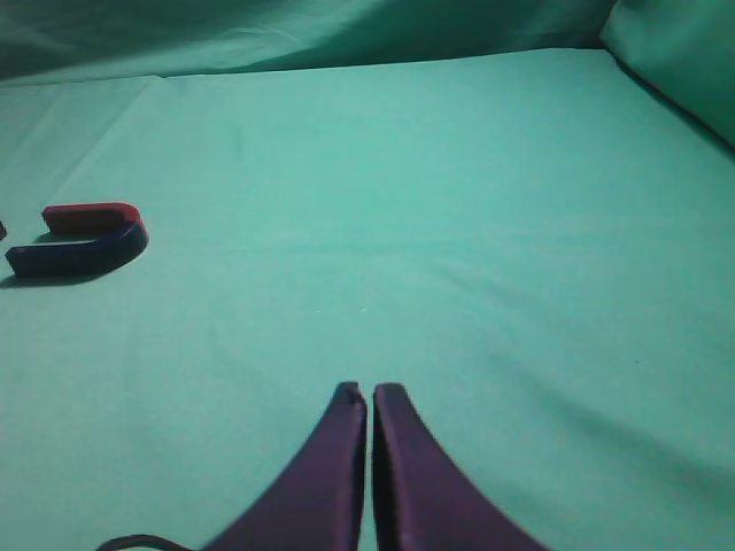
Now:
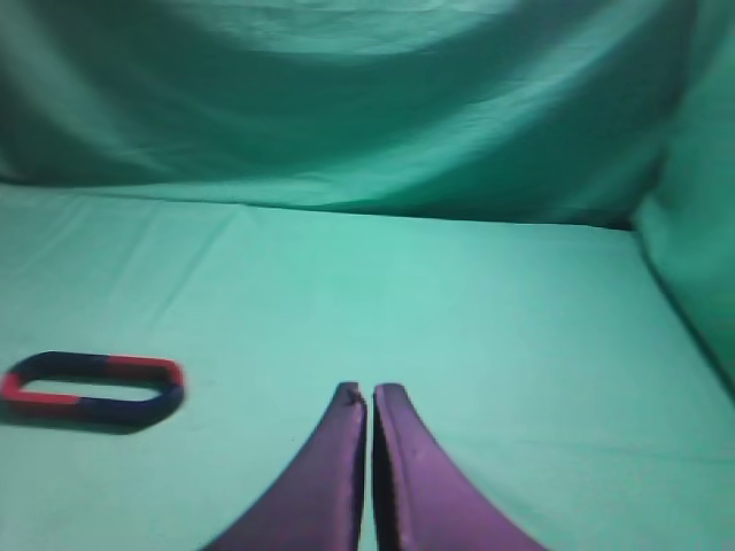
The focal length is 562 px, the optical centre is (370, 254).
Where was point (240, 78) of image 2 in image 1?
out of view
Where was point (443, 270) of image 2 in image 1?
[398, 106]
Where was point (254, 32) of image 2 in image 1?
out of view
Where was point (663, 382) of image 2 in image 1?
[660, 169]
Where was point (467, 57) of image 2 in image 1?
out of view
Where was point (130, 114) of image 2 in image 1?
out of view
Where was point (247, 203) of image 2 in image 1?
[165, 75]
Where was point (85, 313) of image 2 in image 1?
out of view
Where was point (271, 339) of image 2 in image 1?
[200, 189]
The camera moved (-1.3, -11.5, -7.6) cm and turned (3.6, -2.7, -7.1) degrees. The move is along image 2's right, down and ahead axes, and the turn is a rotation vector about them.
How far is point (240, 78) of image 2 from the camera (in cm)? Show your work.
Same point in image 1: out of view, so can't triangulate
Depth ≈ 64.0 cm
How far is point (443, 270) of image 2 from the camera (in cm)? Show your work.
Same point in image 1: (398, 106)
Lens distortion: small
Corrected for the turn = (398, 106) rotated by (-3.6, 2.7, 7.1) degrees = (440, 149)
Disparity in y = 149 - 270 = -121 px
Pixels from centre = 149 - 254 = -105 px
Depth = (focal length * move down - pixels from centre * move ahead) / disparity = (562 * (-11.5) - (-105) * (-7.6)) / (-121) = (-6463 - 798) / (-121) = -7261 / (-121) = 60.0 cm
